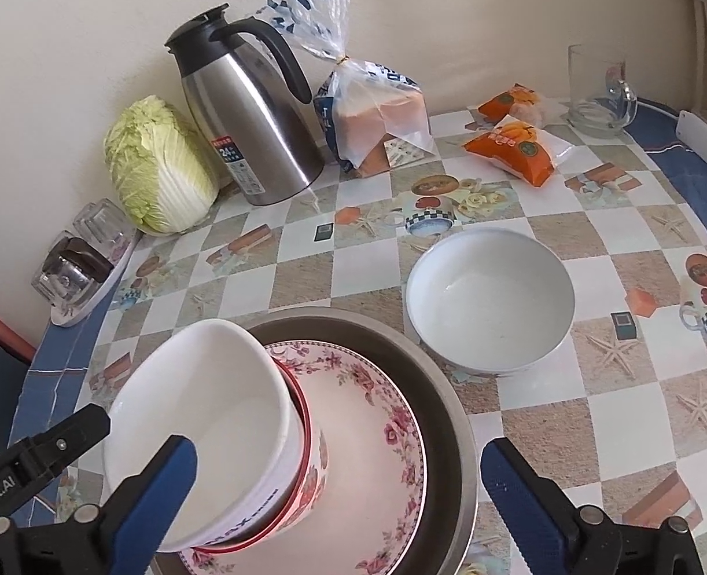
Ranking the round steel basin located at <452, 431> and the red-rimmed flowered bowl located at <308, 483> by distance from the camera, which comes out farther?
the round steel basin

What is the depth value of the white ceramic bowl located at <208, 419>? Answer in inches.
7 in

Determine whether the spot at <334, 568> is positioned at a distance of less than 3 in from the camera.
no

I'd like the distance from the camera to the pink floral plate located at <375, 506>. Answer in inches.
7 in

